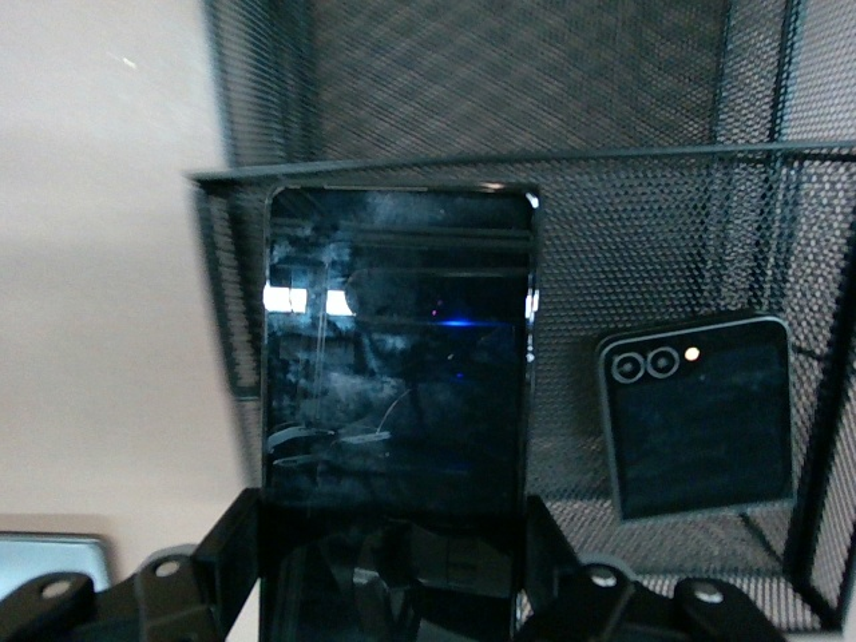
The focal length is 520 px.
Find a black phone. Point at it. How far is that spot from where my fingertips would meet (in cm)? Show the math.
Where the fingertips would meet: pixel (397, 511), depth: about 16.4 cm
Black phone: pixel (693, 391), depth: about 19.8 cm
Forward = object depth - fingertip depth = 19.8 - 16.4 = 3.4 cm
Right of the fingertips: about 11.2 cm
Down from the fingertips: about -3.3 cm
Straight-line distance = sqrt(forward^2 + right^2 + down^2) = sqrt(3.4^2 + 11.2^2 + (-3.3)^2) = 12.2 cm
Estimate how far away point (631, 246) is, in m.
0.320
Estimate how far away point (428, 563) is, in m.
0.135
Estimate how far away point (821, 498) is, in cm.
22.4
